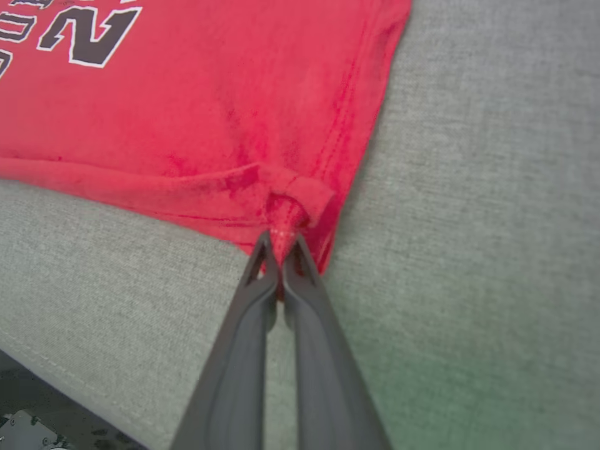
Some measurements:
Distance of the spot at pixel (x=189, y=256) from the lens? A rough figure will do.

12 centimeters.

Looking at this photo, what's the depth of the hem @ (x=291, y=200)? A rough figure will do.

11 centimeters.

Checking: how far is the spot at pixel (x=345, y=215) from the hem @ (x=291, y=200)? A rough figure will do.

2 centimeters.

